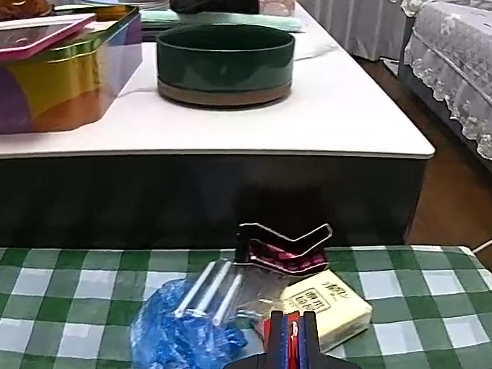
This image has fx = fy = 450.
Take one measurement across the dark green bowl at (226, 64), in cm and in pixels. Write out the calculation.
Real size ≈ 13.2 cm
Edges: (157, 65), (292, 65)
Apparent size = 292 - 157 = 135 px
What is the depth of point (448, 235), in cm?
100.2
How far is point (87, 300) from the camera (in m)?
0.33
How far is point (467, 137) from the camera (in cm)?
123.7
